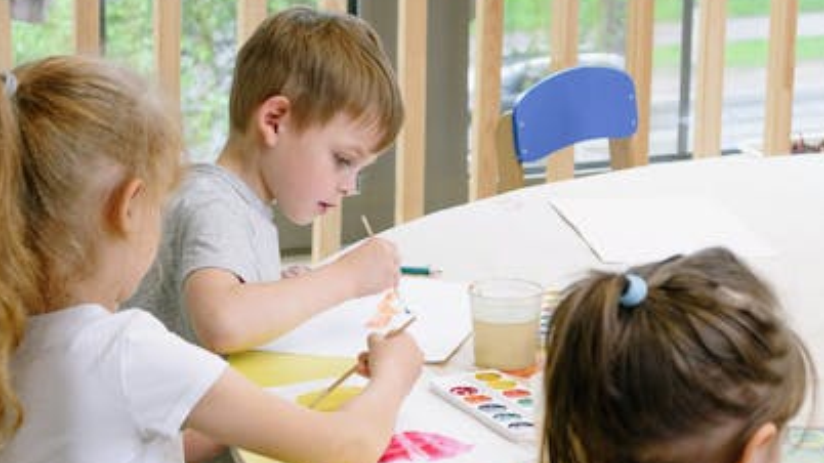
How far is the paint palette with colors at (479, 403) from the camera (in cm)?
203.3
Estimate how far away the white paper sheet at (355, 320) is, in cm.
222.3
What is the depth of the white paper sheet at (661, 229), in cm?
252.0
